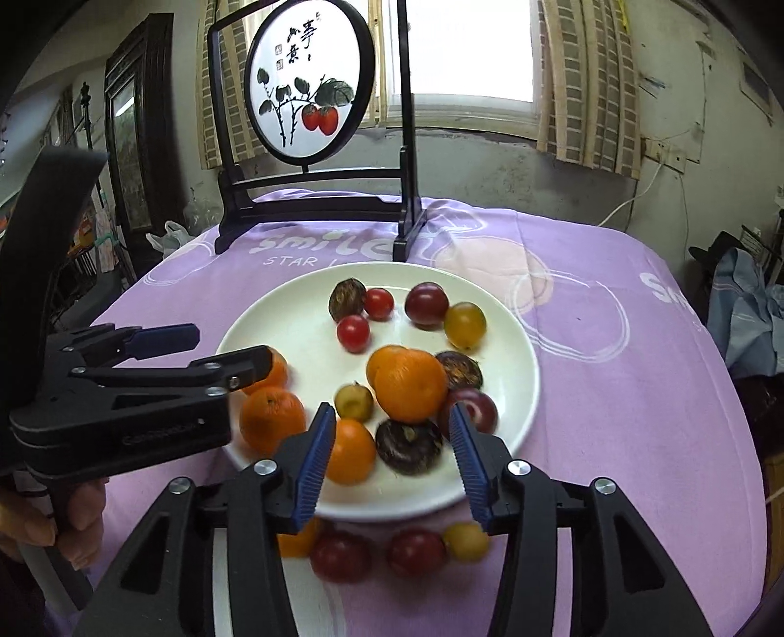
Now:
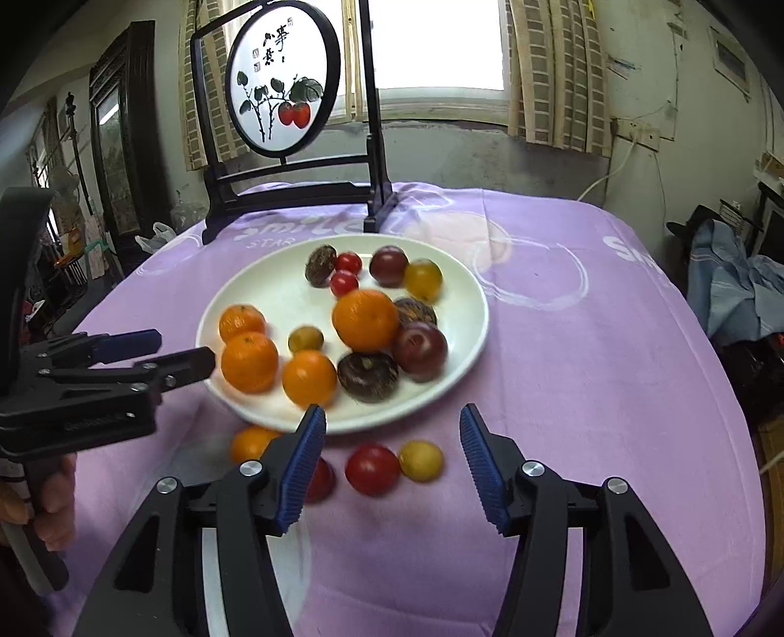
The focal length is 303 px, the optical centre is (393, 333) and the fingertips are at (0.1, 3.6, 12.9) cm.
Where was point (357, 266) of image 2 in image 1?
[389, 304]
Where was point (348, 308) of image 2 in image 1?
[392, 373]
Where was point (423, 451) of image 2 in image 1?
[469, 532]
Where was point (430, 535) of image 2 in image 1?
[471, 609]
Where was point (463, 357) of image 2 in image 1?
[516, 430]
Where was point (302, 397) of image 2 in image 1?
[337, 473]
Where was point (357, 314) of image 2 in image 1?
[404, 383]
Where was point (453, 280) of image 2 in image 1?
[498, 328]
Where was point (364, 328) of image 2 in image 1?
[411, 399]
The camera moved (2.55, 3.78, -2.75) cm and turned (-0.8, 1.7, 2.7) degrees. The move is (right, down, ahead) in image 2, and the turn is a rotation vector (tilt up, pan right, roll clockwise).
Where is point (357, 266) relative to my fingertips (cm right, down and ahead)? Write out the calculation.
In image 1: (389, 304)
Lens distortion: small
With the camera's turn undone = (389, 304) rotated by (0.8, -1.7, -2.7) degrees = (379, 300)
Disparity in y = 300 - 266 = 34 px
Pixels from centre = 300 - 333 = -33 px
Depth = (focal length * move down - pixels from centre * move ahead) / disparity = (303 * 3.78 - (-33) * (-2.75)) / 34 = (1145.34 - 90.75) / 34 = 1054.59 / 34 = 31.0 cm
Right of the camera ~ -3.8 cm
Down from the camera ~ -7.1 cm
Offset = (right, down, depth) - fingertips = (-3.8, -7.1, 31.0) - (0.1, 3.6, 12.9) = (-3.9, -10.7, 18.1) cm
If I closed now, would that point be between the fingertips? no
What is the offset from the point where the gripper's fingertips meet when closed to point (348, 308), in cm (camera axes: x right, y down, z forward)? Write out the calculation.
In image 1: (392, 373)
Lens distortion: small
With the camera's turn undone = (392, 373) rotated by (0.8, -1.7, -2.7) degrees = (385, 369)
Disparity in y = 369 - 308 = 61 px
Pixels from centre = 369 - 333 = 36 px
Depth = (focal length * move down - pixels from centre * move ahead) / disparity = (303 * 3.78 - 36 * (-2.75)) / 61 = (1145.34 - (-99)) / 61 = 1244.34 / 61 = 20.4 cm
Right of the camera = (x - centre x) * depth / focal length = (348 - 393) * 20.4 / 303 = -3.0 cm
Down from the camera = (y - centre y) * depth / focal length = (308 - 333) * 20.4 / 303 = -1.7 cm
Offset = (right, down, depth) - fingertips = (-3.0, -1.7, 20.4) - (0.1, 3.6, 12.9) = (-3.1, -5.3, 7.5) cm
If I closed now, would that point be between the fingertips? no
